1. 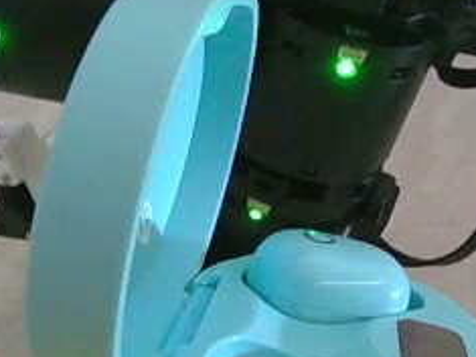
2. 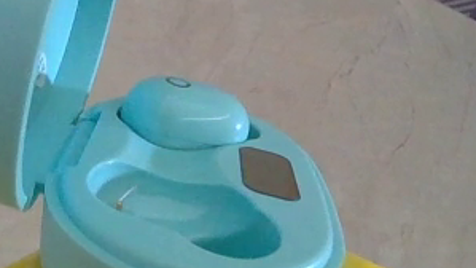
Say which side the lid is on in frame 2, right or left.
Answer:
Left
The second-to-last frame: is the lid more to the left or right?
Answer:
Left
